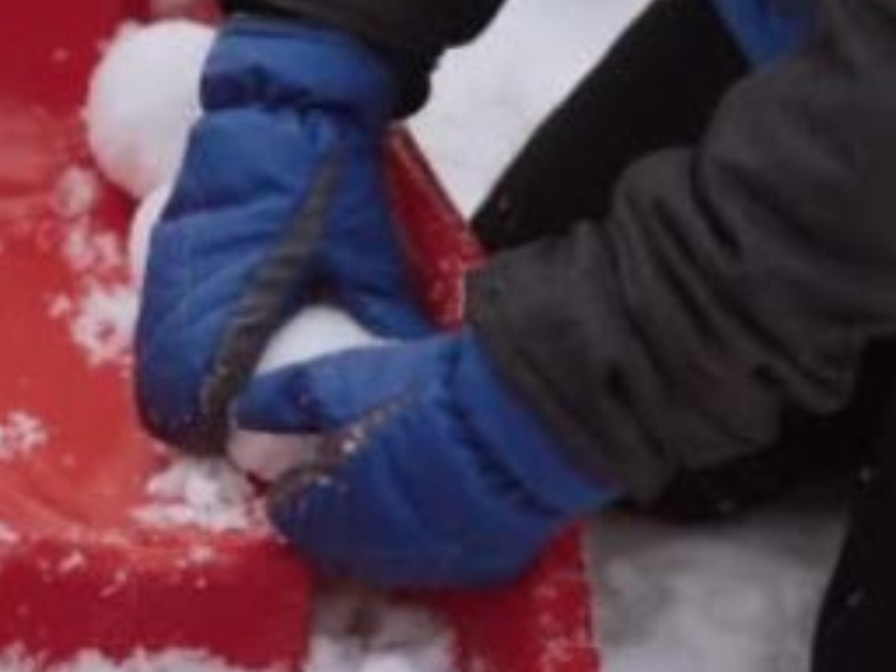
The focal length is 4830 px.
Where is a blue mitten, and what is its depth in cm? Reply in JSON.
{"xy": [267, 222], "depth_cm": 176.0}
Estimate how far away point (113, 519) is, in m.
1.75
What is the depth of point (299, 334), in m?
1.75
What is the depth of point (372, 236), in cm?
179.1
